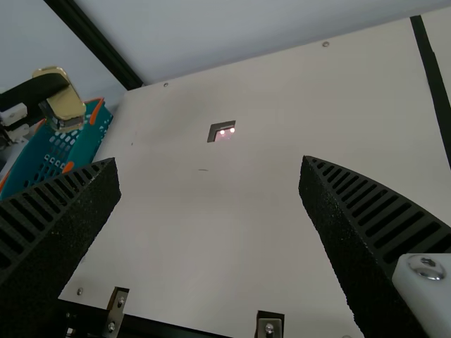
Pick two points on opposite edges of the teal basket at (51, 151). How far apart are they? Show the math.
Actual size ~ 32.2 cm
Opposite edges: (10, 170), (110, 122)
Size in the image = sqrt((110 - 10)**2 + (170 - 122)**2) = 111 px
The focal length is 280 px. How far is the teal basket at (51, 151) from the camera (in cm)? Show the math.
Depth = focal length * actual size / size in the image = 280 * 32.2 / 111 = 81.2 cm
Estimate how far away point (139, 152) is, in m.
0.69
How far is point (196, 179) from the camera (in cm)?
56.5
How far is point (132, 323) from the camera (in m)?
0.46
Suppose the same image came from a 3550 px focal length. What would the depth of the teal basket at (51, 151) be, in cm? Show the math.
Depth = focal length * actual size / size in the image = 3550 * 32.2 / 111 = 1029.8 cm
